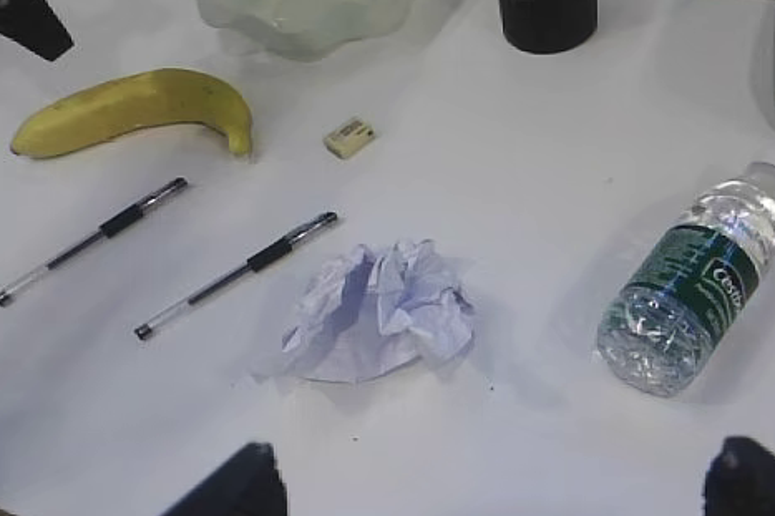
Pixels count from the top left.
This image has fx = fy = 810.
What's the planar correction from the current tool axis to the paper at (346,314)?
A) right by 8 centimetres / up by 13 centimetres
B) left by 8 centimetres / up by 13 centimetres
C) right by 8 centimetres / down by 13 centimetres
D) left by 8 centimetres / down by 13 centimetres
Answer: D
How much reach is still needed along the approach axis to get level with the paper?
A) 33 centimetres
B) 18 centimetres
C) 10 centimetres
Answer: A
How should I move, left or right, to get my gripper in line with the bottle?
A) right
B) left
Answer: A
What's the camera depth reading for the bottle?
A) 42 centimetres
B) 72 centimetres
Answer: A
